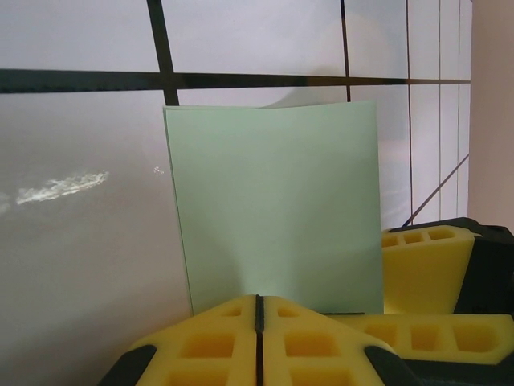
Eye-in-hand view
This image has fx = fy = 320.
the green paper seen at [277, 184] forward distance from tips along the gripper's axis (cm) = 2.8
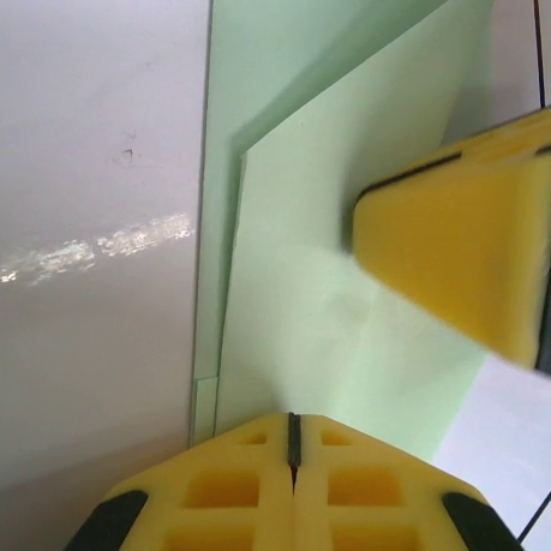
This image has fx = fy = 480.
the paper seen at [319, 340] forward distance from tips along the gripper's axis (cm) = 1.6
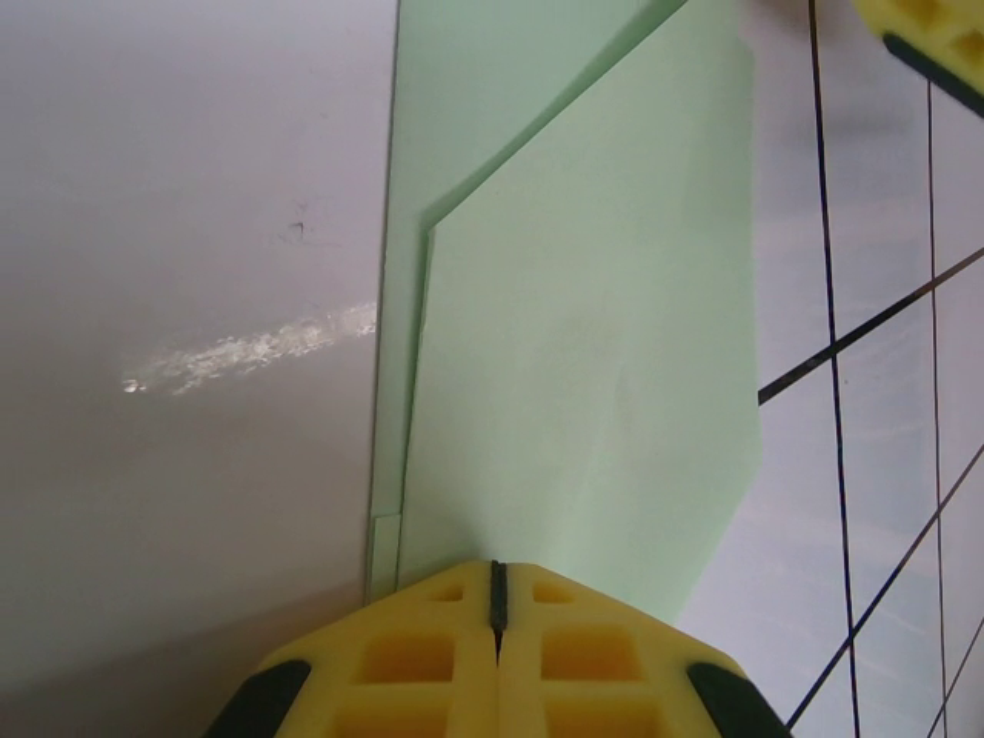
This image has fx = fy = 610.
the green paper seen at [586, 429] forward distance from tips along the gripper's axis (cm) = 2.6
